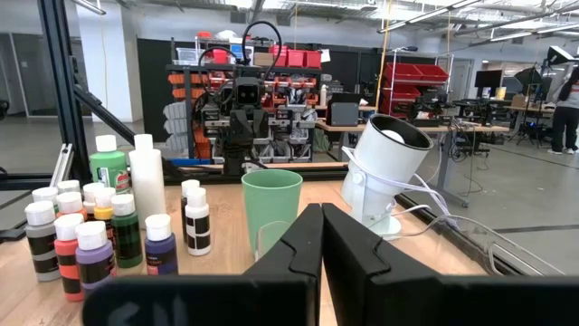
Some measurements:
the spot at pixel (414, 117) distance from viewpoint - 2.64 meters.
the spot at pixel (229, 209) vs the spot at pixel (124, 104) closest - The spot at pixel (229, 209).
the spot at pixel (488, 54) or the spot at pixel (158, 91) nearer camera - The spot at pixel (158, 91).
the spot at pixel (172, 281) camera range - 0.04 meters.
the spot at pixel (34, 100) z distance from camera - 4.36 meters.
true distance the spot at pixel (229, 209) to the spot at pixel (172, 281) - 0.59 meters.
